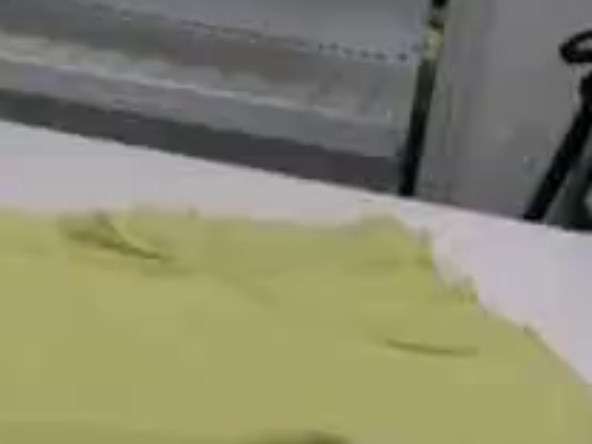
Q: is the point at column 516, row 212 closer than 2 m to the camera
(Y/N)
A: Y
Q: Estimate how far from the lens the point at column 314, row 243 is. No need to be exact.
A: approx. 0.48 m
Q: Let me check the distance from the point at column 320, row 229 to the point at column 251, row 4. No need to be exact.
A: approx. 0.96 m
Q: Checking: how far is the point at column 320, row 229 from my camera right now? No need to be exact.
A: approx. 0.50 m
